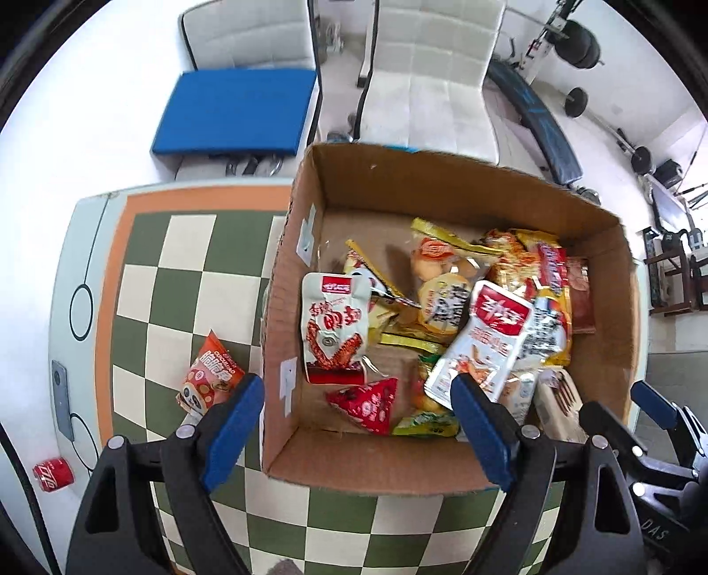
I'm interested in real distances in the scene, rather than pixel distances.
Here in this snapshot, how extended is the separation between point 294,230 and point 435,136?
0.64m

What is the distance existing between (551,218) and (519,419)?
0.20 meters

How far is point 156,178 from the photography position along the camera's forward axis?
54.1cm

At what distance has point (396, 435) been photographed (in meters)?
0.24

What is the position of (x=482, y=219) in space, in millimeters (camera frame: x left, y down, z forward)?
(-128, -83, 247)

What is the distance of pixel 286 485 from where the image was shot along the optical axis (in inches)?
9.51

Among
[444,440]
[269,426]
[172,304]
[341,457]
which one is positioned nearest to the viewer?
[269,426]

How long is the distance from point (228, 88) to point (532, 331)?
82.6 centimetres

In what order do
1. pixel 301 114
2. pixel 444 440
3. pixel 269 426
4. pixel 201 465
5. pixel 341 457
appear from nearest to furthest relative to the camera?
1. pixel 201 465
2. pixel 269 426
3. pixel 341 457
4. pixel 444 440
5. pixel 301 114

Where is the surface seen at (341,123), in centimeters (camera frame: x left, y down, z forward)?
(7.0, -80.6, 104.2)

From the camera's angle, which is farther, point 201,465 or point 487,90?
point 487,90

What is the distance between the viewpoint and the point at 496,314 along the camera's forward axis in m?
0.22

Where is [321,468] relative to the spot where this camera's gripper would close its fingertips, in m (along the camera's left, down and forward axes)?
(0.025, 0.086, 0.039)

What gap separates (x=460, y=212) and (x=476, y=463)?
0.23 metres

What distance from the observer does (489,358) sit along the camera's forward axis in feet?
0.71

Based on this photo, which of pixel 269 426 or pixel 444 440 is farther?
pixel 444 440

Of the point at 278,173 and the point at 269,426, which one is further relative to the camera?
the point at 278,173

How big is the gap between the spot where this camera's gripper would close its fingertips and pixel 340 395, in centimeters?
10.6

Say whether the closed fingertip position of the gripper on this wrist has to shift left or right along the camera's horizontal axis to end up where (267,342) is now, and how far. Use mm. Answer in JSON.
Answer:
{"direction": "left", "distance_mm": 54}

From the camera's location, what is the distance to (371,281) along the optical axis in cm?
21.3

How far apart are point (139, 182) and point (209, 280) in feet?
1.72

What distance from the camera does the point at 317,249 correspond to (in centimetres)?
25.8

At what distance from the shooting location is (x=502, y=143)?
3.499 feet

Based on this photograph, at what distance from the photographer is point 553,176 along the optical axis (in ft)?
3.25

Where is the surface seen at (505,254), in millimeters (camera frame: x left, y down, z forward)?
(-145, -45, 234)

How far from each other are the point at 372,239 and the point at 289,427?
0.636 feet

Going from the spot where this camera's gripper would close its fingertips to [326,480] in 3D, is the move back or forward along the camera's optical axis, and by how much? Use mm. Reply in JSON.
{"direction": "forward", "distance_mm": 22}
